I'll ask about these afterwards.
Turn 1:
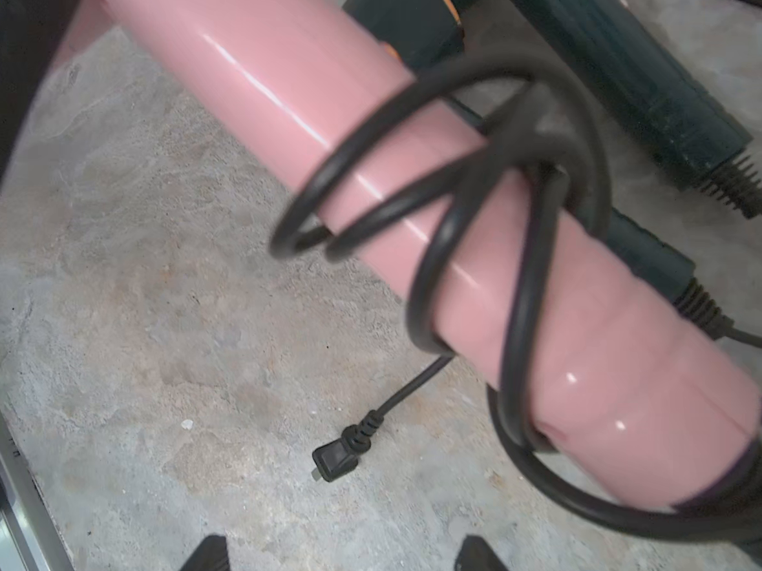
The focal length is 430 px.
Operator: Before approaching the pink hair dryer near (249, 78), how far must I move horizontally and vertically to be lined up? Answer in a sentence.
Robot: To center the pink hair dryer near (249, 78) on the tool axis, the gripper moves 19 mm left and 87 mm up.
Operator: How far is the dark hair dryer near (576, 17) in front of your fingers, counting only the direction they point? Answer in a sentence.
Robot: Along the gripper's pointing direction, the dark hair dryer near (576, 17) lies ahead of the fingertips by 215 mm.
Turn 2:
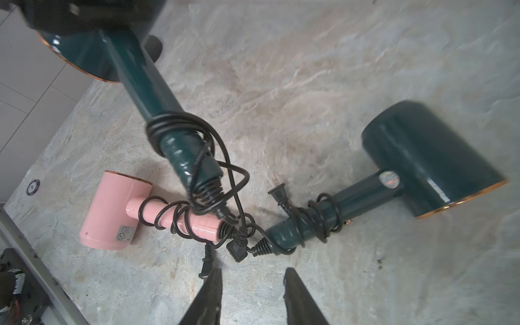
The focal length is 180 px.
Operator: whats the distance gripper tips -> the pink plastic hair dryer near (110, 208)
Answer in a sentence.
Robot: The Euclidean distance from the gripper fingertips to the pink plastic hair dryer near (110, 208) is 291 mm.
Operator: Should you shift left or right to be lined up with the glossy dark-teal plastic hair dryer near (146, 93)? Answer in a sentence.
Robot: The lateral correction needed for the glossy dark-teal plastic hair dryer near (146, 93) is to the left.
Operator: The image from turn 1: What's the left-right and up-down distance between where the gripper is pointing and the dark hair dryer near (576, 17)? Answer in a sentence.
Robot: In its own frame, the gripper should go toward the dark hair dryer near (576, 17) by 126 mm right and 114 mm up.
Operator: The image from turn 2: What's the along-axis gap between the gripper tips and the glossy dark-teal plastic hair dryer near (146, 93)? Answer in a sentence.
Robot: In the gripper's forward direction, the gap from the tips to the glossy dark-teal plastic hair dryer near (146, 93) measures 98 mm.
